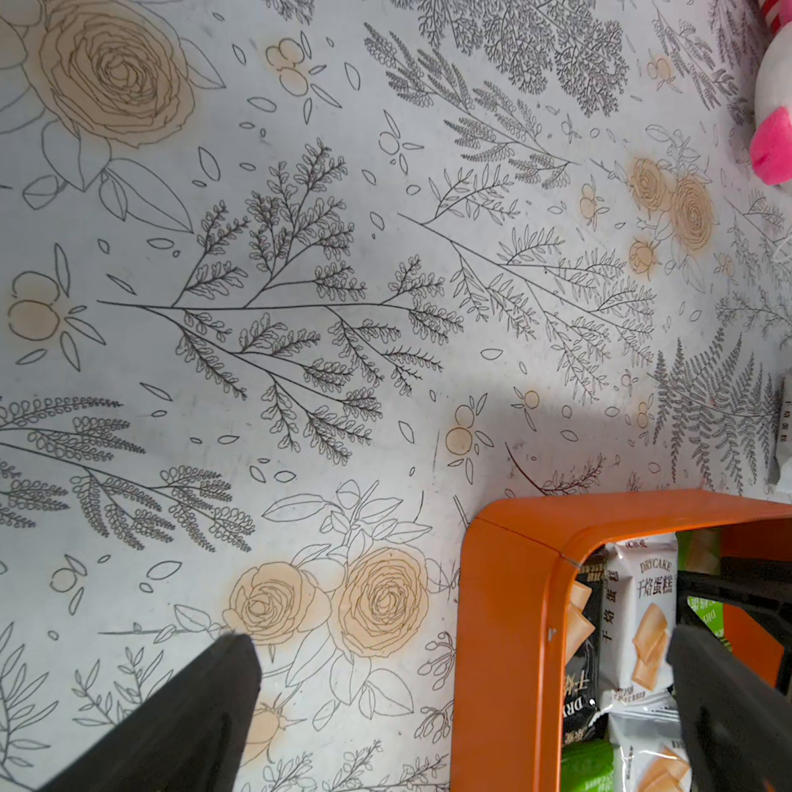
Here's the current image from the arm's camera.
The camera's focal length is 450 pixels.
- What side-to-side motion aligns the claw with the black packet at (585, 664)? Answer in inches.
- Close to 2.0 inches right.
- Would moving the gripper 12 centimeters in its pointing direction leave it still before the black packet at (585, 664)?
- No
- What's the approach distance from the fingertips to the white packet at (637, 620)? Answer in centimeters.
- Something like 6.6 centimeters.
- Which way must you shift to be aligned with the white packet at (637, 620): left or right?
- Right, I think.
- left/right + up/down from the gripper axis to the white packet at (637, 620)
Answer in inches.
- Shift 3.0 inches right and 3.0 inches down.
